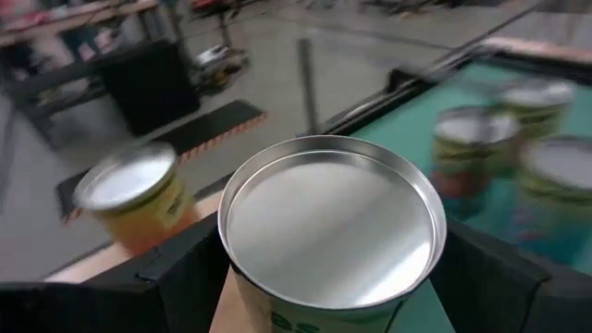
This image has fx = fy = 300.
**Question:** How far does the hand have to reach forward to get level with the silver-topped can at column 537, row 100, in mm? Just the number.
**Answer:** 205

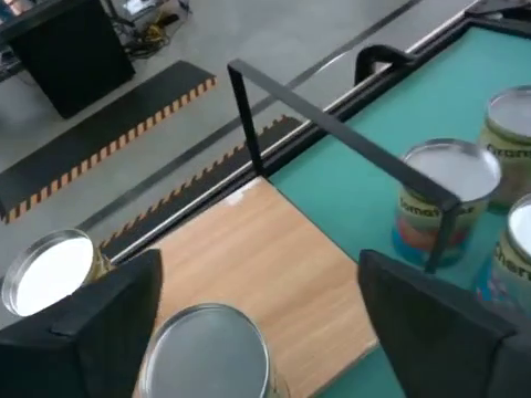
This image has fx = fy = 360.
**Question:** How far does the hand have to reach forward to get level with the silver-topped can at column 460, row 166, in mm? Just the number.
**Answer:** 166

